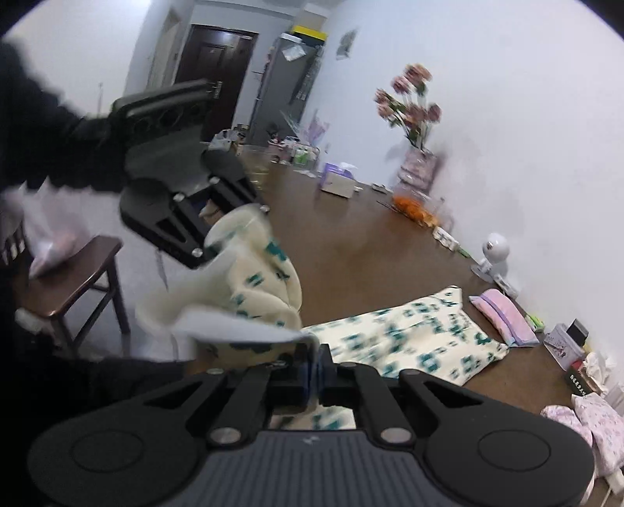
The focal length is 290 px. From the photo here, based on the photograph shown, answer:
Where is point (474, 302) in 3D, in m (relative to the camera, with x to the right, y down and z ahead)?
(0.352, 0.042, 0.561)

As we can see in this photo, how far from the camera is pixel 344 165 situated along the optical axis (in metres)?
0.900

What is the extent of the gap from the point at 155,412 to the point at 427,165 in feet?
3.829

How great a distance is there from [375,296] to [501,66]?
3.373 ft

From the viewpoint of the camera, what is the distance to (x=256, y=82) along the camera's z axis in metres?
3.318

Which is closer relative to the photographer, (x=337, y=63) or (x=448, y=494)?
(x=448, y=494)

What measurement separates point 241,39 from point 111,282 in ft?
13.179

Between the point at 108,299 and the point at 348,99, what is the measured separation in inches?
79.89

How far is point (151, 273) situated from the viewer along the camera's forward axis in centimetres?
136.6

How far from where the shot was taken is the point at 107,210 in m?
1.706

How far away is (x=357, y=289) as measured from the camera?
0.472m

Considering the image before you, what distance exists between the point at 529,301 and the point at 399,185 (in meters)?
0.645

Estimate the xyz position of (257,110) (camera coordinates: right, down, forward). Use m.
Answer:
(-0.625, -1.955, 2.870)

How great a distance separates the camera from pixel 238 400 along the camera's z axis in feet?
0.235

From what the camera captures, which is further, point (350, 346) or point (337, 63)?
point (337, 63)

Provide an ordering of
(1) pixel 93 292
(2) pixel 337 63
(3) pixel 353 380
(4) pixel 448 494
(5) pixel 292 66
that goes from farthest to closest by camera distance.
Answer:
(5) pixel 292 66 → (2) pixel 337 63 → (1) pixel 93 292 → (3) pixel 353 380 → (4) pixel 448 494

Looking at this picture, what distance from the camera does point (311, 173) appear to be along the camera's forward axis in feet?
3.514

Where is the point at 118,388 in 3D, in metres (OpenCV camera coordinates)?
(-0.272, 0.149, 0.324)

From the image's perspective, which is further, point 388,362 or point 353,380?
point 388,362

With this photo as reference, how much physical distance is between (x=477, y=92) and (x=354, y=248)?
879 millimetres

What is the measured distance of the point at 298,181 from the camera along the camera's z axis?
911 mm

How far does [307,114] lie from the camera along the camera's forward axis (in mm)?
2759

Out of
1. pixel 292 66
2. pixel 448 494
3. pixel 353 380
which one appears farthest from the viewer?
pixel 292 66
